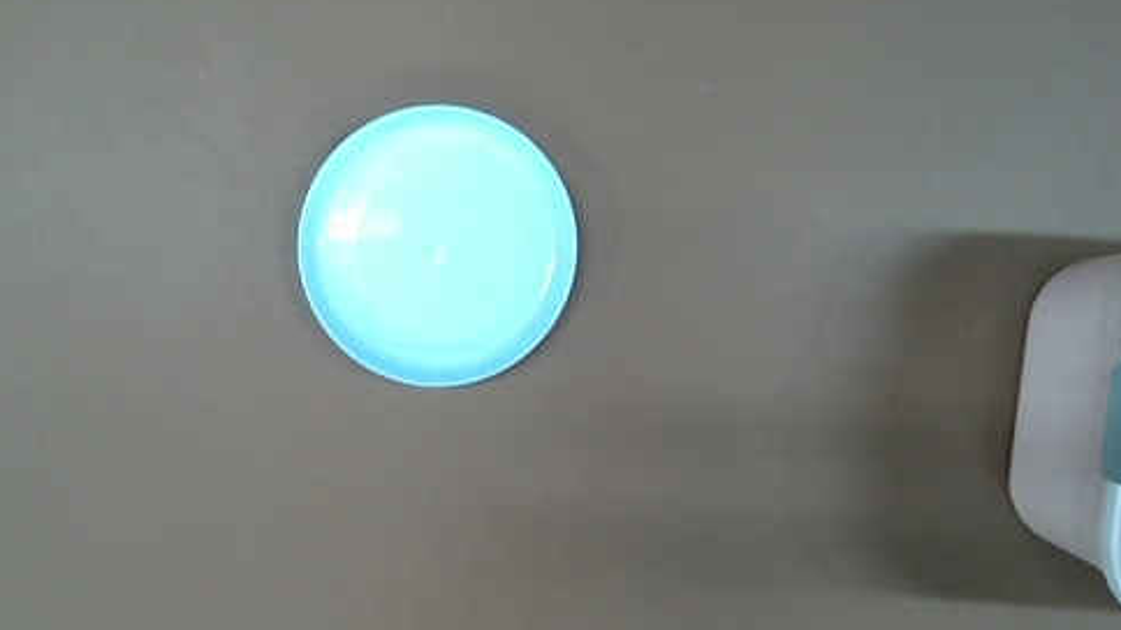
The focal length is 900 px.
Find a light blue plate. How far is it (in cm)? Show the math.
Position in the image: (436, 223)
Edge pixels: (437, 107), (437, 385)
Apparent size = 385 - 107 = 278 px
Real size ~ 18.5 cm
Depth = focal length * real size / apparent size = 900 * 18.5 / 278 = 59.9 cm
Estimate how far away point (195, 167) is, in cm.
61.1
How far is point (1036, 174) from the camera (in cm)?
60.9
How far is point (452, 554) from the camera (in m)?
0.63
